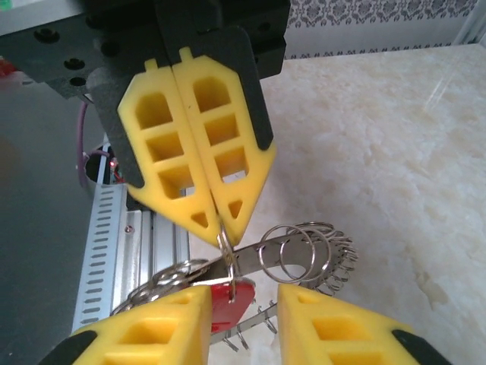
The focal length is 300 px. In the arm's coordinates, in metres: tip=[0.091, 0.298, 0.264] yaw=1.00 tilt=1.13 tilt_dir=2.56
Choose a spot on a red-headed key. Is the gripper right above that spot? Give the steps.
Red-headed key: pixel (231, 303)
Going straight down, the gripper lands: below the picture
Offset right in the picture ~ -0.005 m
Offset up in the picture ~ 0.006 m
Picture right, in the arm's axes = (cos(yaw), sin(yaw)) = (cos(1.00), sin(1.00)) = (0.540, 0.841)
Picture up, in the arm's axes = (-sin(yaw), cos(yaw)) = (-0.841, 0.540)
Move = offset right * picture right + offset up * picture up = -0.005 * (0.540, 0.841) + 0.006 * (-0.841, 0.540) = (-0.008, -0.001) m
Target = tip + move = (0.091, 0.298) + (-0.008, -0.001) = (0.083, 0.297) m
Distance to move = sqrt((-0.008)**2 + (-0.001)**2) = 0.008 m
Lined up (within 0.02 m)? 0.008 < 0.02, so yes
